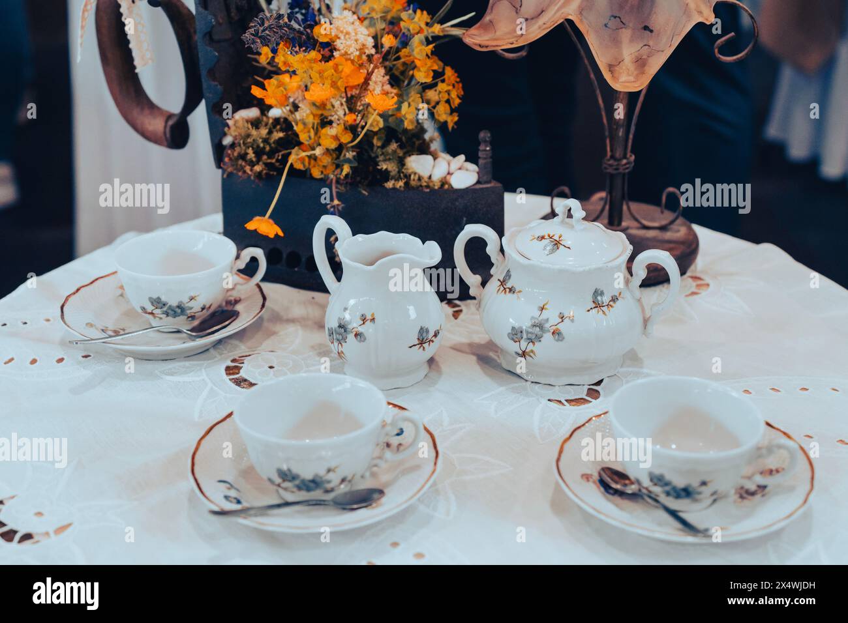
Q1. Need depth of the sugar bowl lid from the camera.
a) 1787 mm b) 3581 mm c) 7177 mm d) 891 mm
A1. d) 891 mm

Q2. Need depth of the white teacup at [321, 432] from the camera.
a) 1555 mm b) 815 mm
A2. b) 815 mm

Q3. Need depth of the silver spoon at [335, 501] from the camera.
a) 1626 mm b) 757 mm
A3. b) 757 mm

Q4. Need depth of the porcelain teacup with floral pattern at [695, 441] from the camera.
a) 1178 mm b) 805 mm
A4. b) 805 mm

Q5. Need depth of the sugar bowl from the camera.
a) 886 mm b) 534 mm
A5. a) 886 mm

